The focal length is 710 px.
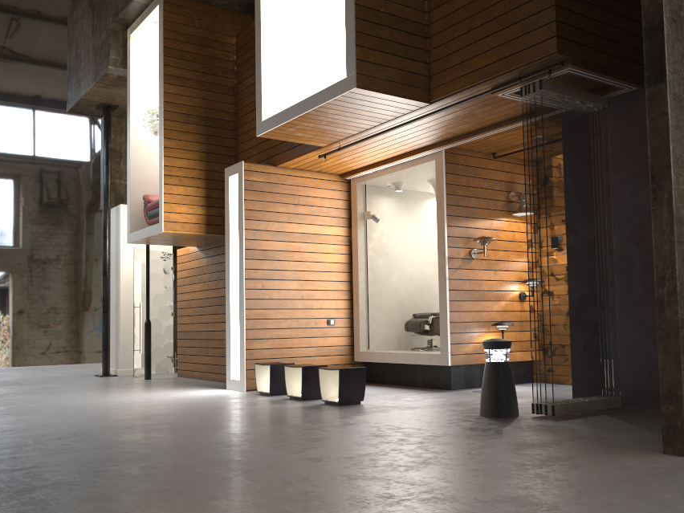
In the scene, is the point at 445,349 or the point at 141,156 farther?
the point at 141,156

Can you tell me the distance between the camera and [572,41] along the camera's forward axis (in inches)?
239

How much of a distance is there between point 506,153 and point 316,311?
3.38 metres

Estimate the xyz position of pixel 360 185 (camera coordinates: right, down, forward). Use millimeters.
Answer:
(279, -1050, 10506)

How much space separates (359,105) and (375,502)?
476cm

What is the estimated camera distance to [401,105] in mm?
7277

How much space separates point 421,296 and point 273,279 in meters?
2.51

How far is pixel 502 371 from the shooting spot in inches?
248

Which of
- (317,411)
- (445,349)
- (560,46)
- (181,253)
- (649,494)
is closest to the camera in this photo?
(649,494)

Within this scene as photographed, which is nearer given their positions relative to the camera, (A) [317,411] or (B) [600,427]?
(B) [600,427]

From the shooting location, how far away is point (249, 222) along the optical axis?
9.61 metres

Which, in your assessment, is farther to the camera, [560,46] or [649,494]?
[560,46]

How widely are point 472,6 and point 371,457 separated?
14.6ft

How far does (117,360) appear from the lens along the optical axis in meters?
13.3

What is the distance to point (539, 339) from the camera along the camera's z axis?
624 cm

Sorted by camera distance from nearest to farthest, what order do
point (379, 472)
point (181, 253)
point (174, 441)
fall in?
point (379, 472), point (174, 441), point (181, 253)

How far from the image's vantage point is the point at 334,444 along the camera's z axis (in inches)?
197

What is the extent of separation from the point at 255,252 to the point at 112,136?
20.4 feet

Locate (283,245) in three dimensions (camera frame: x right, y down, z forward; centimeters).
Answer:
(-81, -15, 988)

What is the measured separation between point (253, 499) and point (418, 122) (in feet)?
17.5

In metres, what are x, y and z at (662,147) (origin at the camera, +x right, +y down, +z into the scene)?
(2.02, -0.69, 4.46)

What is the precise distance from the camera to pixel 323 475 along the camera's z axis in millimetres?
3953

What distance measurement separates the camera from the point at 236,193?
9771 millimetres
